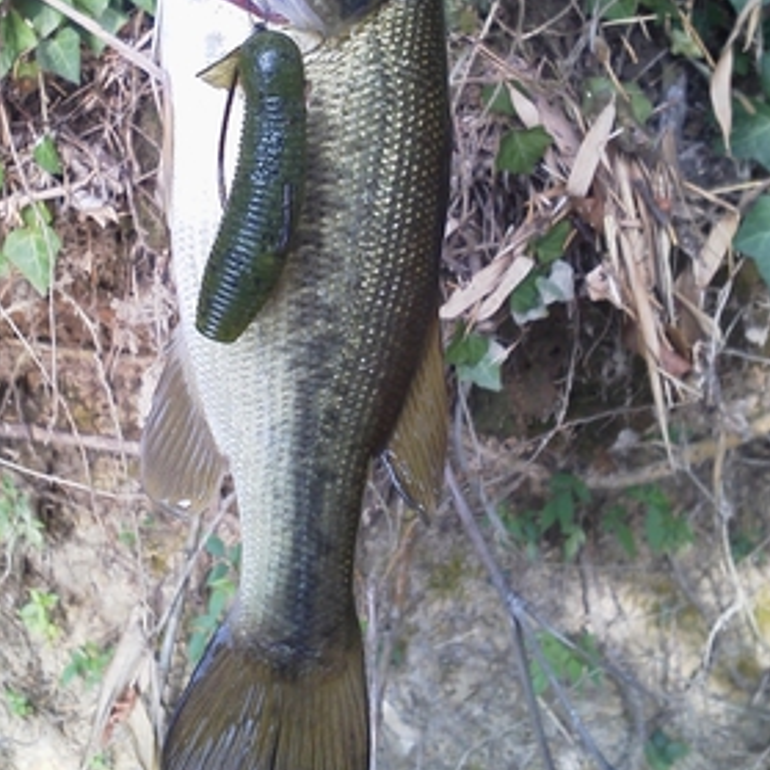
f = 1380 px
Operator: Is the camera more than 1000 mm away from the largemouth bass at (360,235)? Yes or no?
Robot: no
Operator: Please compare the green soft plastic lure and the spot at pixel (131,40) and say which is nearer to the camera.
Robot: green soft plastic lure
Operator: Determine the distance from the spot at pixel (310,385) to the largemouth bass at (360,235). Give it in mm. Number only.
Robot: 50
